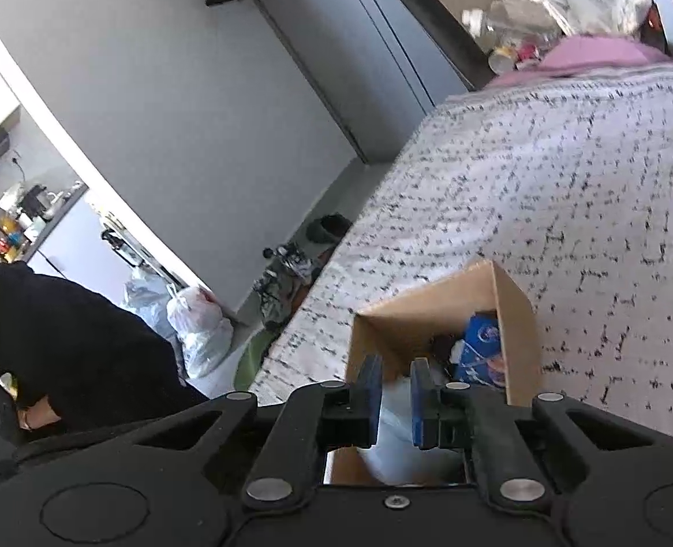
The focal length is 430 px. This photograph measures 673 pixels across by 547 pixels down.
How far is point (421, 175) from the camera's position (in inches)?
28.06

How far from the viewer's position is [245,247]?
1669 millimetres

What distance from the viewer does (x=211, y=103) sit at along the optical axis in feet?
4.919

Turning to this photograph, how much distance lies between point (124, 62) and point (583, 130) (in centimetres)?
141.1

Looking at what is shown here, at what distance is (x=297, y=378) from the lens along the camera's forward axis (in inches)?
22.34

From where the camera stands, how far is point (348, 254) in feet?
2.239

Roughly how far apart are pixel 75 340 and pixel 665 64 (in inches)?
54.88

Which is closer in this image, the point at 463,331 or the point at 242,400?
the point at 242,400

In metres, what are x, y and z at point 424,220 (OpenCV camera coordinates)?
(0.132, -0.080, 0.639)

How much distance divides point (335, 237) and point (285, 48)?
86.7 cm

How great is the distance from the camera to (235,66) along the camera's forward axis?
1542mm

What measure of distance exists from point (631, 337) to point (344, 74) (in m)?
1.626

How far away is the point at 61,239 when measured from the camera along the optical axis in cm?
217.9

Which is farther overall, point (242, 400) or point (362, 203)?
point (362, 203)

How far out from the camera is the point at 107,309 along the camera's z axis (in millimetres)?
1112

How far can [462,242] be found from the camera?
1.826 ft

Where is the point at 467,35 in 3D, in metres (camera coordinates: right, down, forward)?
(0.292, -0.558, 0.865)

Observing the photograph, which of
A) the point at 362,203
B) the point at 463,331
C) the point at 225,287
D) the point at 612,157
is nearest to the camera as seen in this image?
the point at 463,331

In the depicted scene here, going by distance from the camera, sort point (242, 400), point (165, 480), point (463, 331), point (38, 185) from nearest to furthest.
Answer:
point (165, 480)
point (242, 400)
point (463, 331)
point (38, 185)

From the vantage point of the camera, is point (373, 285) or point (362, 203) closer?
point (373, 285)

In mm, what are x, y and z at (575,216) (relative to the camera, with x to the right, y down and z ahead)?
(282, -68, 452)

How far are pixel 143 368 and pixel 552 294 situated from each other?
1061mm

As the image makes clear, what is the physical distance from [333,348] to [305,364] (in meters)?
0.046
